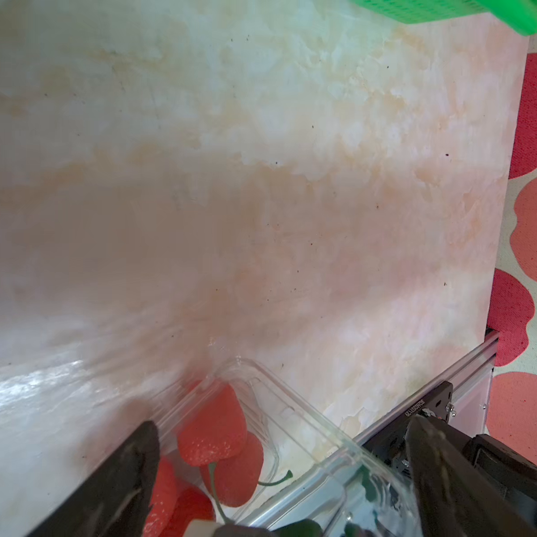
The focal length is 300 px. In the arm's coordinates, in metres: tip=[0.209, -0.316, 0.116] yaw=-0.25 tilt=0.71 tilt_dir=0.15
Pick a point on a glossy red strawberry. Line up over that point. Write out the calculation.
Glossy red strawberry: at (210, 439)
Spot straight below the gripper: (167, 326)
Gap right in the picture: about 0.011 m
Gap up in the picture: about -0.058 m
Picture right, in the arm's axes = (cos(yaw), sin(yaw)) = (cos(-0.25), sin(-0.25)) = (0.969, -0.247)
Picture up, in the arm's axes = (-sin(yaw), cos(yaw)) = (0.247, 0.969)
Move = gap right * picture right + gap up * picture up = 0.011 * (0.969, -0.247) + (-0.058) * (0.247, 0.969) = (-0.004, -0.059) m
Target = tip + move = (0.209, -0.316) + (-0.004, -0.059) = (0.205, -0.375) m
Distance to move = sqrt((-0.004)^2 + (-0.059)^2) = 0.059 m
Lined up before moving (within 0.02 m)? 0.059 >= 0.02, so no
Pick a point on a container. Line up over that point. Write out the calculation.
Container: at (535, 21)
Spot straight below the gripper: (167, 326)
Gap right in the picture: about 0.200 m
Gap up in the picture: about 0.164 m
Picture right, in the arm's axes = (cos(yaw), sin(yaw)) = (cos(-0.25), sin(-0.25)) = (0.969, -0.247)
Picture up, in the arm's axes = (-sin(yaw), cos(yaw)) = (0.247, 0.969)
Move = gap right * picture right + gap up * picture up = 0.200 * (0.969, -0.247) + 0.164 * (0.247, 0.969) = (0.234, 0.110) m
Target = tip + move = (0.209, -0.316) + (0.234, 0.110) = (0.443, -0.206) m
Distance to move = sqrt(0.234^2 + 0.110^2) = 0.259 m
Lined up before moving (within 0.02 m)? 0.259 >= 0.02, so no
